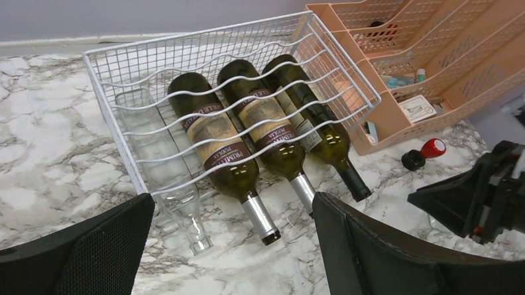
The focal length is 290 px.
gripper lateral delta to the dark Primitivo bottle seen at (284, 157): Right: 67 mm
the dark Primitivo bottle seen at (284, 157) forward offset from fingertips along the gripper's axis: 210 mm
